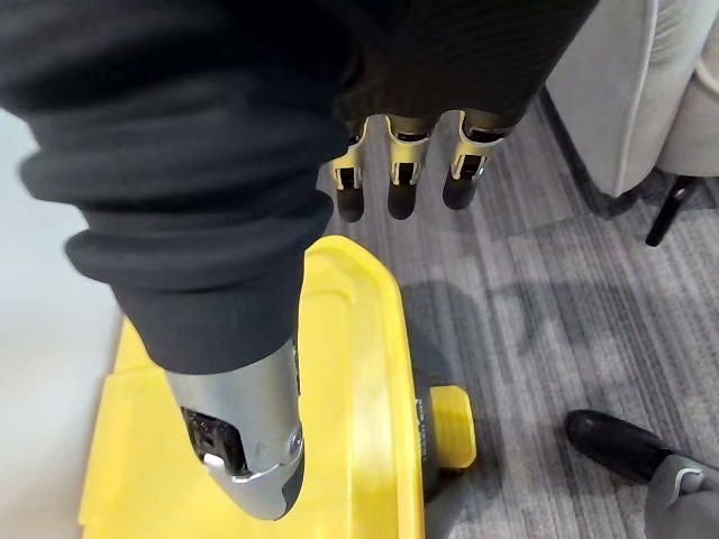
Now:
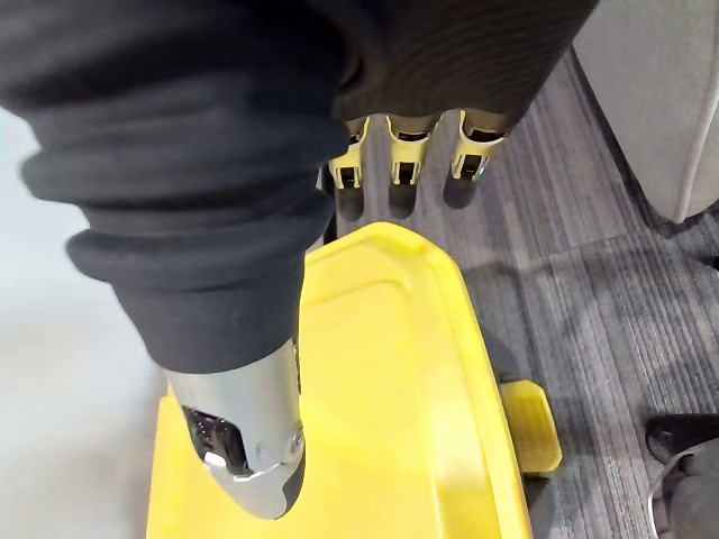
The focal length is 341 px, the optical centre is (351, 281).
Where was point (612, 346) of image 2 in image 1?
[563, 314]
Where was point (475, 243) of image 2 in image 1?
[443, 227]
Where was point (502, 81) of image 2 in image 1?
on the gripper
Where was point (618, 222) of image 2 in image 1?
[565, 208]
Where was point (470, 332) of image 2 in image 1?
moved
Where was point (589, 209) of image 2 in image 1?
[541, 196]
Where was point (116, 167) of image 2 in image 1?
on the gripper
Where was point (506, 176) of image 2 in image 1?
hidden
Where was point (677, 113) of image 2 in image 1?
[616, 90]
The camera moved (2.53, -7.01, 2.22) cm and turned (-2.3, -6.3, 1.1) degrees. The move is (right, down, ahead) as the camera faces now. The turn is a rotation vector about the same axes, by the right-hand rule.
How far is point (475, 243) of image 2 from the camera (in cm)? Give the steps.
In image 1: (443, 227)
Lens distortion: small
Corrected for the turn = (443, 227) rotated by (2.3, 6.3, -1.1) degrees = (484, 208)
Disparity in y = 208 − 243 = -35 px
Pixels from centre = 208 − 281 = -73 px
Depth = (focal length × move down − pixels from centre × move ahead) / disparity = (341 × (-7.01) − (-73) × 2.22) / (-35) = (-2390.41 − (-162.06)) / (-35) = -2228.35 / (-35) = 63.7 cm
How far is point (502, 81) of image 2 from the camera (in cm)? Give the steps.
In image 1: it moves with the camera, so can't triangulate
Depth by eye ≈ 6.9 cm
